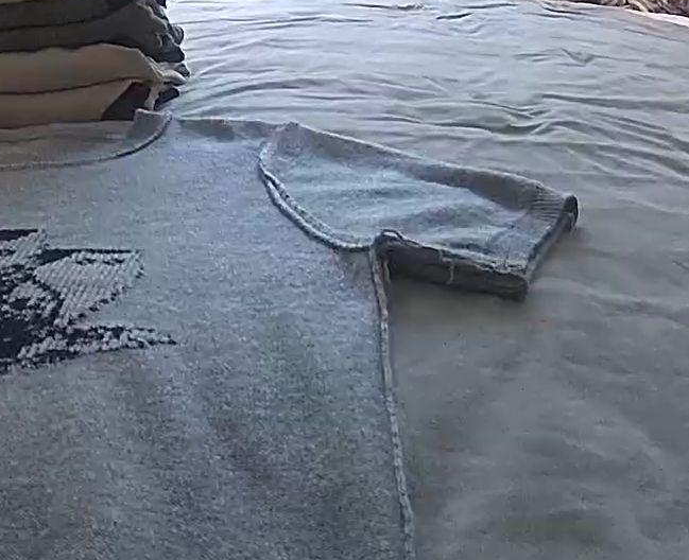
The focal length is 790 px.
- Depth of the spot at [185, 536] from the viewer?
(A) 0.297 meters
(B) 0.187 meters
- B
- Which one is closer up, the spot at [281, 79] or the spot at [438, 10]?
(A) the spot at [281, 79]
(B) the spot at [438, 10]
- A
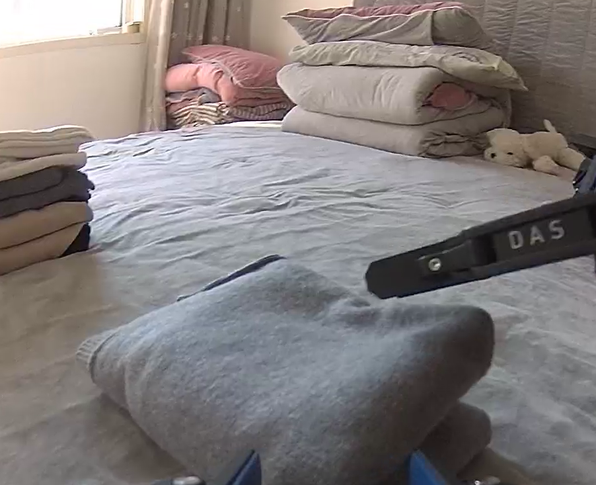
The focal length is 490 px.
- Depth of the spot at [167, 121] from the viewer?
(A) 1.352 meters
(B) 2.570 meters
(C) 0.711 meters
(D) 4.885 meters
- B
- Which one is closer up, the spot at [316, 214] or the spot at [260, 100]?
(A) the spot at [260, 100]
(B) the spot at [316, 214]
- B
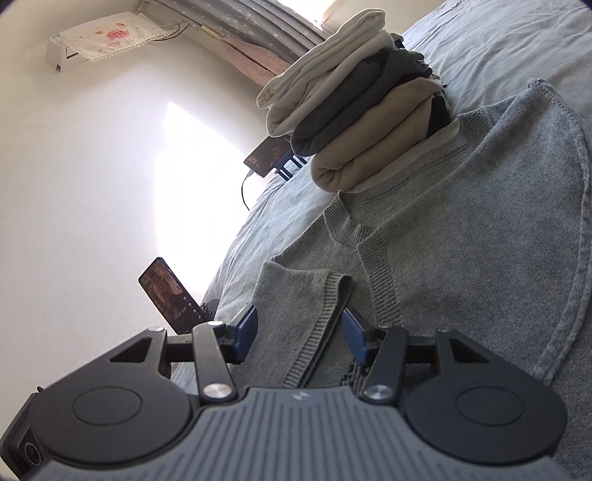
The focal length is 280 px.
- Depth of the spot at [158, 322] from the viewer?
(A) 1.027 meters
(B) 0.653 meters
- A
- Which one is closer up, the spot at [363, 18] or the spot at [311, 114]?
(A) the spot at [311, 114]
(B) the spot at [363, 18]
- B
